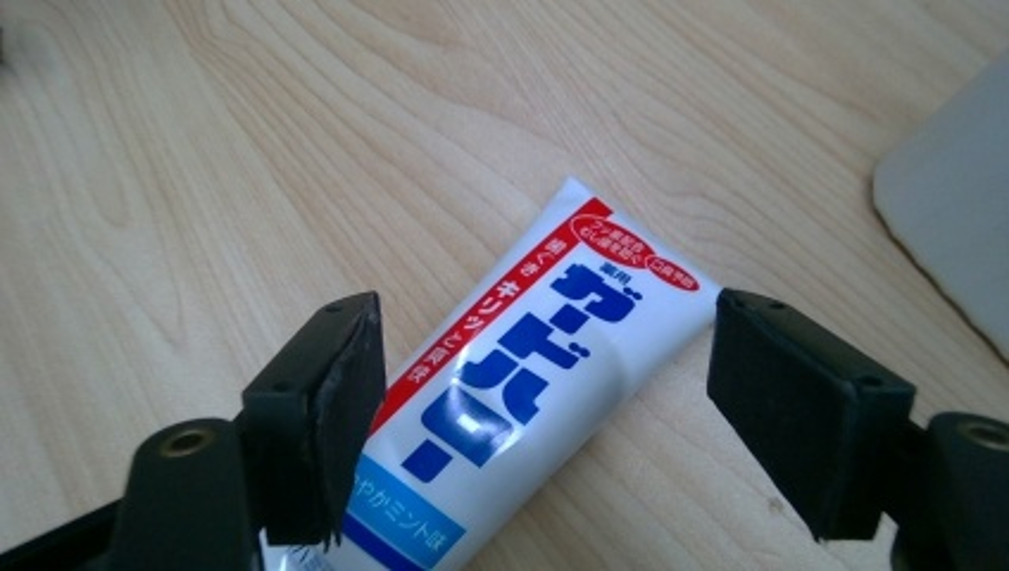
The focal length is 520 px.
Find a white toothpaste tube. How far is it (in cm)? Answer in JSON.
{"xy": [591, 305], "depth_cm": 13.2}
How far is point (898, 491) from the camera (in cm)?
6.6
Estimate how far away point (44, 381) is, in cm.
14.9
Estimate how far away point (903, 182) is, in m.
0.15
